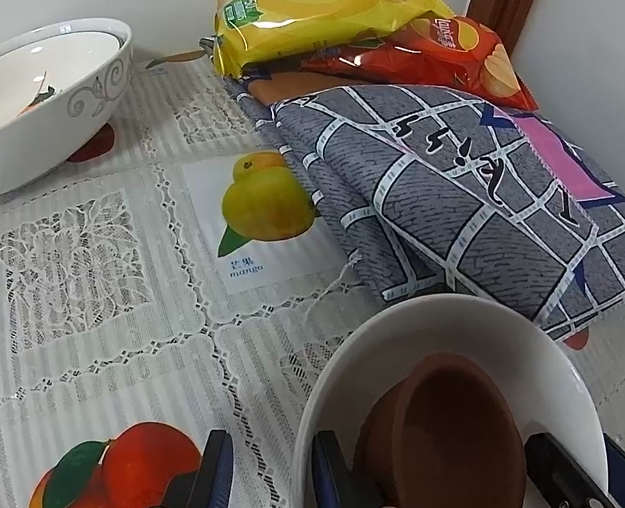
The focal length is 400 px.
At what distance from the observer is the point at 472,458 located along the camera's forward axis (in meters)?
0.120

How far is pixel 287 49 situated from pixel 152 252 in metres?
0.189

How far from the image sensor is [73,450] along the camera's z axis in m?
0.124

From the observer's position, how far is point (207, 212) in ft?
0.688

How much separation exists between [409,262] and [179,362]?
11.3 centimetres

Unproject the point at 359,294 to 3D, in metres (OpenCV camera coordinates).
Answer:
(0.023, 0.020, 0.192)

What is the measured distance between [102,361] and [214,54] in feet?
0.777

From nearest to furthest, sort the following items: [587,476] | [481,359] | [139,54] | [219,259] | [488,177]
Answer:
1. [587,476]
2. [481,359]
3. [219,259]
4. [488,177]
5. [139,54]

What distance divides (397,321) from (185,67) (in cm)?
31.0

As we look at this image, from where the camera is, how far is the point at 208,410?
14.6cm

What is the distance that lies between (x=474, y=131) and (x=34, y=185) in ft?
0.929

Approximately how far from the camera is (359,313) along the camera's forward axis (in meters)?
0.186

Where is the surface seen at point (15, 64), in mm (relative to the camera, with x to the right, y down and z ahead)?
(-238, -182, 237)

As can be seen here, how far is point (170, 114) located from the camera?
0.879 feet

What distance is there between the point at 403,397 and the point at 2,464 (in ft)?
0.542

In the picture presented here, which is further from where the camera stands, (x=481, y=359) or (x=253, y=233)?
(x=253, y=233)

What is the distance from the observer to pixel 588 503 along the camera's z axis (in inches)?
3.27

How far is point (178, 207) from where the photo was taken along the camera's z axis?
208mm

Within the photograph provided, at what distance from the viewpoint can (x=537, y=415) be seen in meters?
0.130

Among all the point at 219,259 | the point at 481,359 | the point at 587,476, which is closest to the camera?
the point at 587,476

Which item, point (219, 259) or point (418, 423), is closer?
point (418, 423)

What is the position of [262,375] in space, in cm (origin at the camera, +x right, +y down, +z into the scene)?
(-2.1, 5.1, 16.0)
